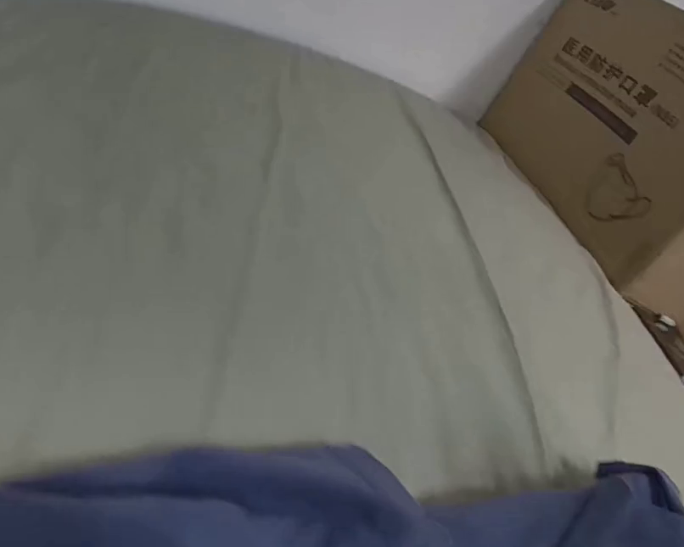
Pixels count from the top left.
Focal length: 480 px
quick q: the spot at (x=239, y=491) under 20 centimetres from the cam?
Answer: Yes.
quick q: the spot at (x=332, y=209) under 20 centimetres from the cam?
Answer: No.
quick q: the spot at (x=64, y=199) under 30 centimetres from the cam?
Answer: Yes.
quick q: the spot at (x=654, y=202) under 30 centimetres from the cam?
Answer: No.
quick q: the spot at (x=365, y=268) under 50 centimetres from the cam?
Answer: Yes.
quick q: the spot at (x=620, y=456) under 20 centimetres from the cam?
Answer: No.
